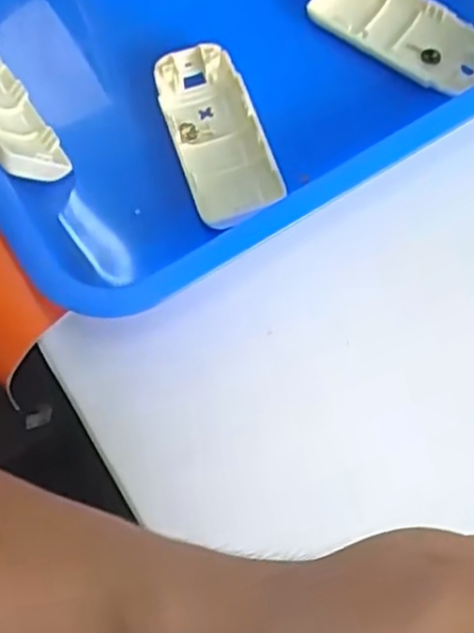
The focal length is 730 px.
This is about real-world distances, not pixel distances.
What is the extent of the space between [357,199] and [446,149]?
67mm

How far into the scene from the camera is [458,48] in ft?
1.385

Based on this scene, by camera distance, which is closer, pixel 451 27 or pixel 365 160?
pixel 365 160

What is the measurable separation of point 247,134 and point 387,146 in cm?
7.7

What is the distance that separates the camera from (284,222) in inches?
14.05

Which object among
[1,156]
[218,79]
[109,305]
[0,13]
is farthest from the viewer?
[0,13]

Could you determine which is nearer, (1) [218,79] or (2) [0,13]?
(1) [218,79]

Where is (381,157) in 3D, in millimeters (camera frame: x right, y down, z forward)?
(71, -78, 371)

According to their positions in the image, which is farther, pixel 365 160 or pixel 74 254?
pixel 74 254

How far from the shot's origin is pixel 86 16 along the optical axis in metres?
0.712

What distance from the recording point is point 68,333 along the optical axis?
1.234ft

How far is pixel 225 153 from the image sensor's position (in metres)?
0.405

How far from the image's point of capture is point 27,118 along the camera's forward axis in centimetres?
42.4

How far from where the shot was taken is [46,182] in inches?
15.92

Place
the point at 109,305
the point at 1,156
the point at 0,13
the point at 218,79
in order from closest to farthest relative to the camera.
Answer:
the point at 109,305, the point at 1,156, the point at 218,79, the point at 0,13

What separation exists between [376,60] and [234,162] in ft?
0.338

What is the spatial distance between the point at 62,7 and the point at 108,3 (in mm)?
55

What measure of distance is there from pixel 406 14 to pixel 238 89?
11.2 cm

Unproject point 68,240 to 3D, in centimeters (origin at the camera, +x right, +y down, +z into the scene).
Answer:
(-9.5, -4.2, 42.0)

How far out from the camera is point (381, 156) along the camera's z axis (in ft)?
1.218

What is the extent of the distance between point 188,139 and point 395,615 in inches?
11.51

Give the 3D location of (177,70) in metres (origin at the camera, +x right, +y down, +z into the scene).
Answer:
(-0.032, -0.134, 0.418)

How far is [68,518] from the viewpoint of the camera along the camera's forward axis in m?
0.252
